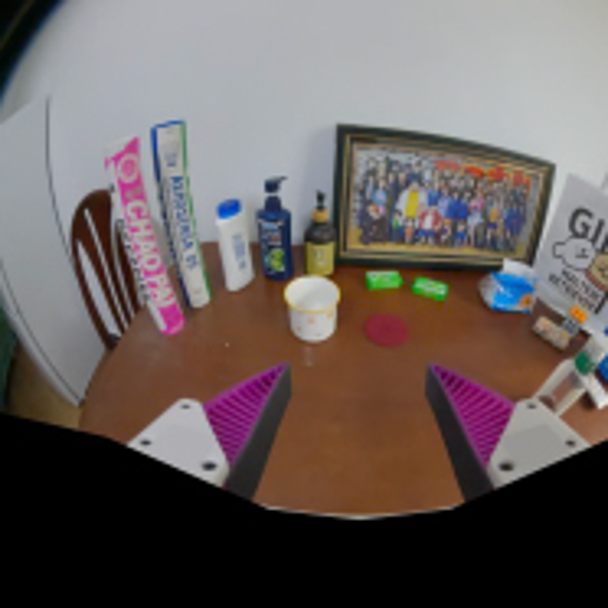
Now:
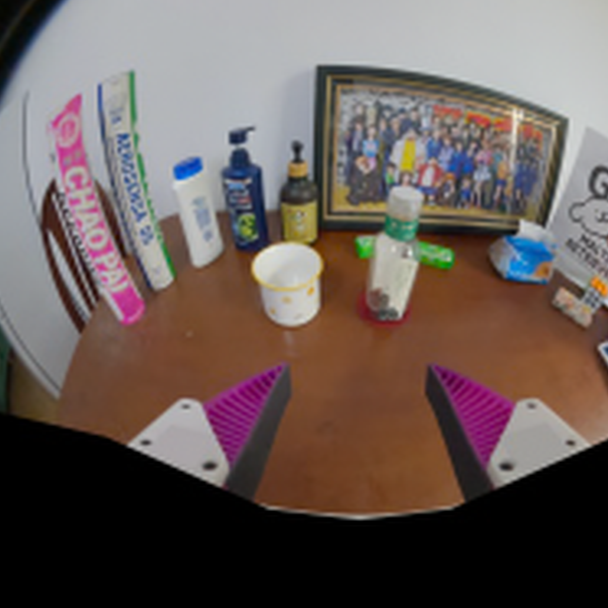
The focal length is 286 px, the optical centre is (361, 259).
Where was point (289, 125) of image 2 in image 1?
[312, 174]
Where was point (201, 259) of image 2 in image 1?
[234, 285]
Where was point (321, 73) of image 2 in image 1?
[341, 132]
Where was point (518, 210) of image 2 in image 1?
[508, 249]
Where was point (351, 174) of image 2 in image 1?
[363, 219]
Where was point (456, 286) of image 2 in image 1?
[448, 314]
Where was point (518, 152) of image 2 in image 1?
[508, 197]
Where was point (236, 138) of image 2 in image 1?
[271, 187]
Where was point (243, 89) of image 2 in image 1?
[272, 139]
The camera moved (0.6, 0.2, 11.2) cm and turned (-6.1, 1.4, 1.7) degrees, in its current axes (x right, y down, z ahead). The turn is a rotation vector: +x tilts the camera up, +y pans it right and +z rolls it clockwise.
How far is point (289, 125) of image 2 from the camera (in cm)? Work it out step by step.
Match in image 1: (312, 174)
Lens distortion: too large to triangulate
Depth ≈ 55.5 cm
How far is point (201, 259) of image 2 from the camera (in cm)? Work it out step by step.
Match in image 1: (234, 285)
Lens distortion: too large to triangulate
Depth ≈ 47.9 cm
